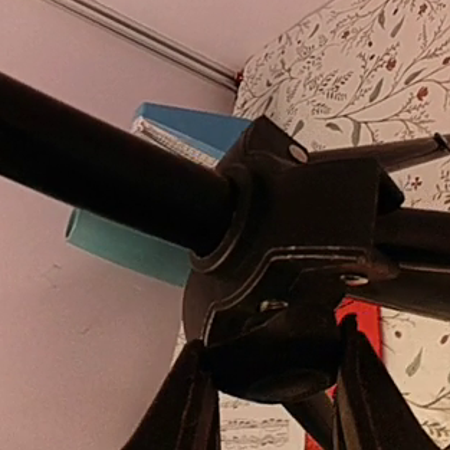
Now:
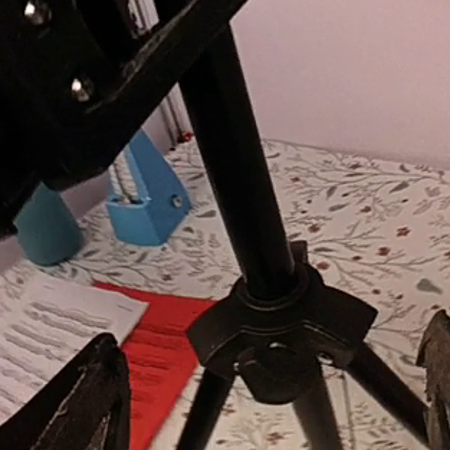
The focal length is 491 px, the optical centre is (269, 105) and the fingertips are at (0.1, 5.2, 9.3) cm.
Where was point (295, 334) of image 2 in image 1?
[277, 274]
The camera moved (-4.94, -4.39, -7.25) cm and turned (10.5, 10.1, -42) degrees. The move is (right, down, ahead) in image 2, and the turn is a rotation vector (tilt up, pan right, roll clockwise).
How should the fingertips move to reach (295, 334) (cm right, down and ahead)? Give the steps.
Match in image 1: (277, 274)
Lens distortion: large, but it mostly cancels out here
Corrected for the turn = (277, 274) rotated by (-10.5, -10.1, 42) degrees = (31, 306)
Disparity in x = 31 - 295 = -264 px
Pixels from centre = 31 - 269 = -238 px
Depth = (focal length × move right - pixels from centre × move ahead) / disparity = (491 × (-4.94) - (-238) × (-7.25)) / (-264) = (-2425.54 - 1725.5) / (-264) = -4151.04 / (-264) = 15.7 cm
Right of the camera ≈ 0.9 cm
Down from the camera ≈ 7.9 cm
From the fingertips = (right, down, depth) - fingertips = (0.9, 7.9, 15.7) - (0.1, 5.2, 9.3) = (0.8, 2.7, 6.4) cm
Between the fingers? no
